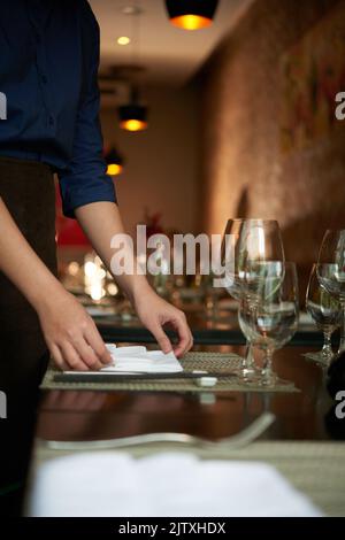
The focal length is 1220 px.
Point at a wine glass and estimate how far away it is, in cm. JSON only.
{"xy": [239, 255], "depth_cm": 181.0}
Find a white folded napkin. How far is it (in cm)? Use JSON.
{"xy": [162, 488], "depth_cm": 123.9}
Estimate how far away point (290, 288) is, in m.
1.637
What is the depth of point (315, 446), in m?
1.293
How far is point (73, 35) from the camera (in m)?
2.115
